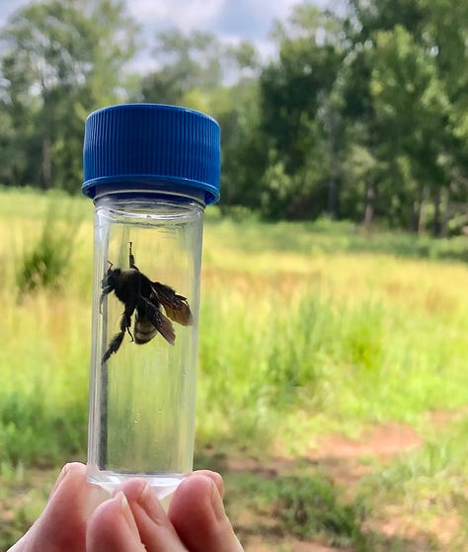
Operator: Depth of the plastic vial located at x=145, y=287 from the viewer?
Robot: 249 millimetres
Operator: What is the longest measurement of the plastic vial located at x=145, y=287?
Robot: 89 millimetres
Operator: how big is the blue screw cap lengthwise
Robot: 29 millimetres
